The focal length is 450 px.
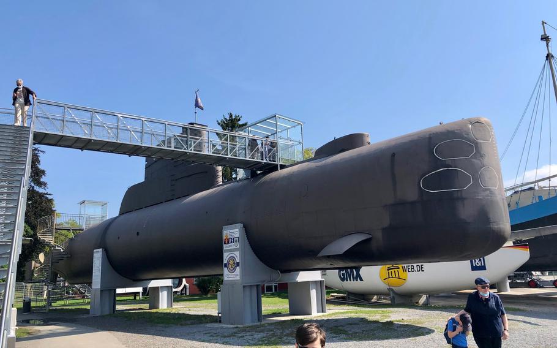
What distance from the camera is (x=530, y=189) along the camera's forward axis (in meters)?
25.1

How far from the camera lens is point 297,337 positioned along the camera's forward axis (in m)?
2.63

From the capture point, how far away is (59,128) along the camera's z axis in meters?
13.4

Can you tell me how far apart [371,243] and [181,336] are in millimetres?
5833

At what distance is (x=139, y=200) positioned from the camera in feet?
71.7

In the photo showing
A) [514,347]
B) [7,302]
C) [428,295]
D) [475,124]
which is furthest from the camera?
[428,295]

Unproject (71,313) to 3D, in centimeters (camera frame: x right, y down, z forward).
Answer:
(-1031, 695, 2233)

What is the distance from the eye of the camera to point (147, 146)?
572 inches

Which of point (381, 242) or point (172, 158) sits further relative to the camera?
point (172, 158)

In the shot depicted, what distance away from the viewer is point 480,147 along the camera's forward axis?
10461 millimetres

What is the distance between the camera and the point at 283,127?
16250 millimetres

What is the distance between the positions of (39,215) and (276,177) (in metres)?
32.2

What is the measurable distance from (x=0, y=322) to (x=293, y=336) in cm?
657

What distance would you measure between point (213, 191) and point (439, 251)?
886 centimetres

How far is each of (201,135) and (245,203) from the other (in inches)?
122

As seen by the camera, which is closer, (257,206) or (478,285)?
(478,285)

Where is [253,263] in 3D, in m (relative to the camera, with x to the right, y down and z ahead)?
(-0.78, 2.79, 14.02)

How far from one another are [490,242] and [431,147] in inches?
98.1

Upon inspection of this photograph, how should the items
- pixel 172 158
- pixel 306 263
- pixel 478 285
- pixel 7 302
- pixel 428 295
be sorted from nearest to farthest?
pixel 478 285, pixel 7 302, pixel 306 263, pixel 172 158, pixel 428 295

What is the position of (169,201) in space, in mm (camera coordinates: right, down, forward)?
(-4722, 1184, 19438)

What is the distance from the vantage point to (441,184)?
1026 cm

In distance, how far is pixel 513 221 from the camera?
79.7 feet

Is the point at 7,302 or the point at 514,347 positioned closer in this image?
the point at 7,302
